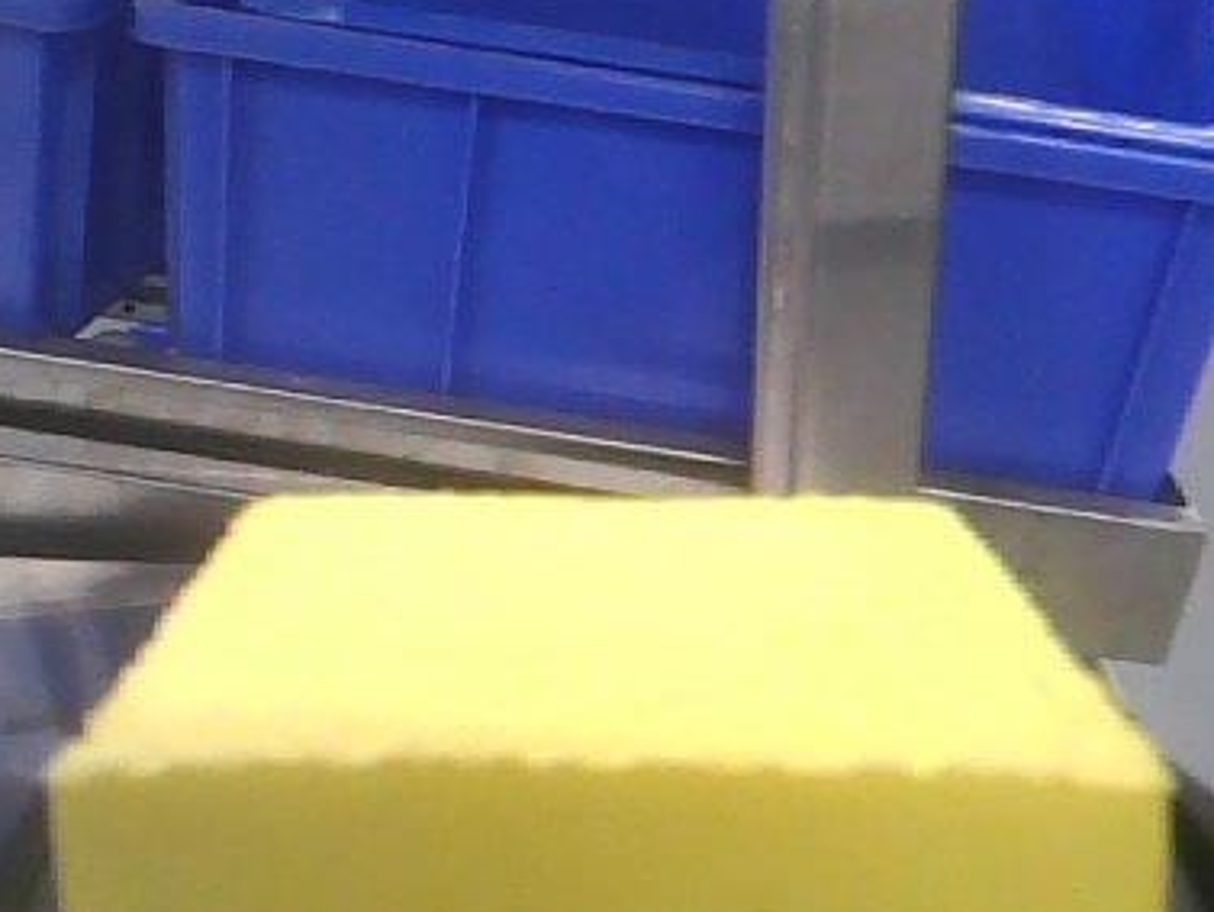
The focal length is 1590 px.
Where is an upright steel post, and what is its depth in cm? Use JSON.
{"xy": [871, 75], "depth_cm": 55.6}
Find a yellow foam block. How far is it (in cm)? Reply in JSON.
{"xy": [610, 881], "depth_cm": 7.3}
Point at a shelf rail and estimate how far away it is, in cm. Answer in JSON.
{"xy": [223, 417], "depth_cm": 67.0}
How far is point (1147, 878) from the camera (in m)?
0.075
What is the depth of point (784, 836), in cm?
7.3
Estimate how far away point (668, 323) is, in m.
0.671
